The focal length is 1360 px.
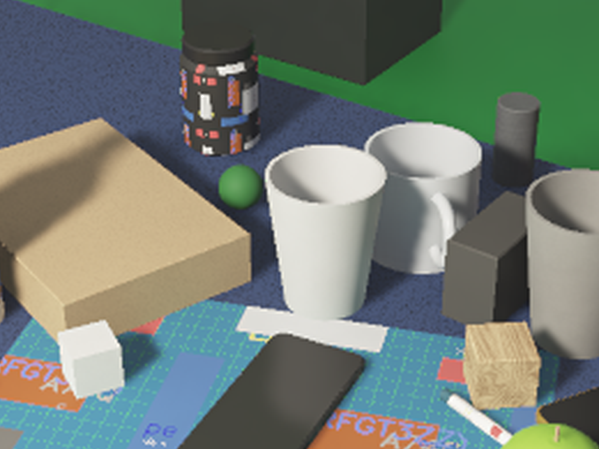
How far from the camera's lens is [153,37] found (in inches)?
115.03

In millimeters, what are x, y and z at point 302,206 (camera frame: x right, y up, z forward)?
(2, 12, 913)

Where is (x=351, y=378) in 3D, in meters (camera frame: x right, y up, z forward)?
(0.035, -0.104, 0.908)

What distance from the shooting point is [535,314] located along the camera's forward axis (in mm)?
938

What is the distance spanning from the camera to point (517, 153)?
1.114m

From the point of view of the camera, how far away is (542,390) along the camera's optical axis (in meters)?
0.908

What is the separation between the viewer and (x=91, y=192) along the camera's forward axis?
1046mm

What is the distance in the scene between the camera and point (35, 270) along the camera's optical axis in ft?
3.137

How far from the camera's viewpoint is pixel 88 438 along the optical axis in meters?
0.871

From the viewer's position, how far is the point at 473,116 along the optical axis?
102.96 inches

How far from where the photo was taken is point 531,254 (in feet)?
3.004

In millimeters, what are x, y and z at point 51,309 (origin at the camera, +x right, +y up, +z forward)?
(-171, -59, 943)
